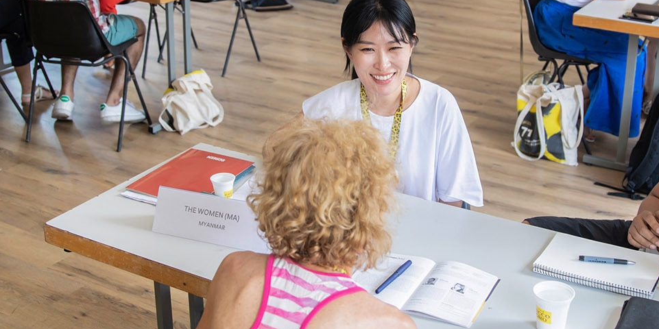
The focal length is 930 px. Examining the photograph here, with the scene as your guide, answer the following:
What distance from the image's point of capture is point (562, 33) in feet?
14.5

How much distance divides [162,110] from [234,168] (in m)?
2.29

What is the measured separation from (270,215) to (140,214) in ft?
2.66

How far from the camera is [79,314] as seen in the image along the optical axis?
122 inches

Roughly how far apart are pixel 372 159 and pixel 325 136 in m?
0.09

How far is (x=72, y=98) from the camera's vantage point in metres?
4.84

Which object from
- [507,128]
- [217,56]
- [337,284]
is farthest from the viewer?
[217,56]

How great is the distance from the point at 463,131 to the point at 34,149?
2569 millimetres

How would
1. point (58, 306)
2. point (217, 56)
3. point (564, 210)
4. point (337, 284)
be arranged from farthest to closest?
point (217, 56), point (564, 210), point (58, 306), point (337, 284)

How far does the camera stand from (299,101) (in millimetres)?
4962

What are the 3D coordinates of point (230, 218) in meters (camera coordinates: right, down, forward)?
(-0.22, 0.12, 2.10)

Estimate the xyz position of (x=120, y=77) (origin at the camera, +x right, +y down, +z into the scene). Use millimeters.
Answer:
(-1098, -459, 4821)

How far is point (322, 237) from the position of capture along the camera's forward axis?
151cm

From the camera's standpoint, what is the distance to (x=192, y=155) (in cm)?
256

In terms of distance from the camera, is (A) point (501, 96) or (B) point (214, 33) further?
(B) point (214, 33)

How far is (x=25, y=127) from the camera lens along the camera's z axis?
182 inches

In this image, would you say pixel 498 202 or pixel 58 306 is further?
pixel 498 202

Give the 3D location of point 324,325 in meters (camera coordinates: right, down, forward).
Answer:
(-0.01, 0.25, 1.48)

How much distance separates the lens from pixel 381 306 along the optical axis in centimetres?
154

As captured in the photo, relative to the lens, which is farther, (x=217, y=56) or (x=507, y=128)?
(x=217, y=56)

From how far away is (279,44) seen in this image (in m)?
5.91

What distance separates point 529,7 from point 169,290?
8.83 ft

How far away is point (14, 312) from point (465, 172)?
1.61 m
